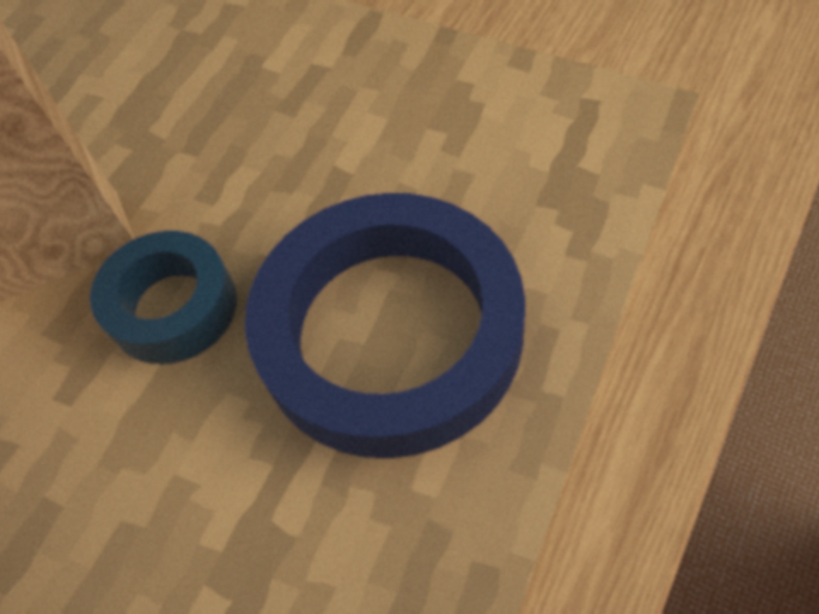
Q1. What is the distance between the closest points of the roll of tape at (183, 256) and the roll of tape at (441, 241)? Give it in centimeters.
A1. 1.3

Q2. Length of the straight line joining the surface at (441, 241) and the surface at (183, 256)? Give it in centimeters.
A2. 10.7

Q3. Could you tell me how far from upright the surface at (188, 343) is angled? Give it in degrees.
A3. 0

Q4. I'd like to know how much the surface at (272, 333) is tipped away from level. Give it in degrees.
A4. 0

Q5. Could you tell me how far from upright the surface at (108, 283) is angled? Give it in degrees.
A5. 89

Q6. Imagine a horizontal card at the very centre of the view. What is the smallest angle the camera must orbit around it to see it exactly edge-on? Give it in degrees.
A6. 60

